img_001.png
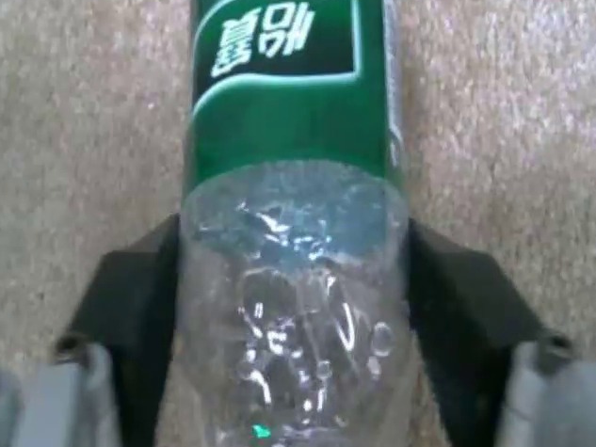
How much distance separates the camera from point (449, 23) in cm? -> 17.1
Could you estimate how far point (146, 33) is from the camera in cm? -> 17.3
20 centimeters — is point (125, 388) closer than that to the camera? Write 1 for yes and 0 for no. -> 1
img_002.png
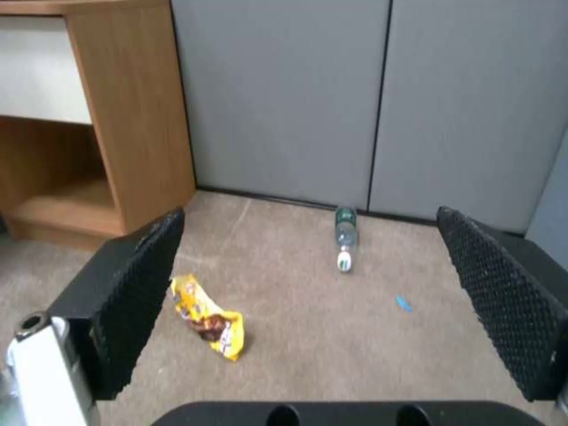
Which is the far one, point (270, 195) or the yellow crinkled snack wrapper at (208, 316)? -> point (270, 195)
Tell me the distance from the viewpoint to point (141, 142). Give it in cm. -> 69.0
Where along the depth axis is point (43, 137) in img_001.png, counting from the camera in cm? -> 16.5
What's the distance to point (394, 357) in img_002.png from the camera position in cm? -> 52.2
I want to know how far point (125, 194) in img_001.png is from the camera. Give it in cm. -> 15.8
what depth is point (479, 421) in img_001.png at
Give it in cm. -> 9.1
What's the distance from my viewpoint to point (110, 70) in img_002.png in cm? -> 59.2
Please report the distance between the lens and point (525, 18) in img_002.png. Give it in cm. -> 58.5
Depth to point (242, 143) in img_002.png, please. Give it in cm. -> 88.9
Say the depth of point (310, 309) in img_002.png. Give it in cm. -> 60.9
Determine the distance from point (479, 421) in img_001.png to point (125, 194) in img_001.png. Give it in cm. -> 12.3
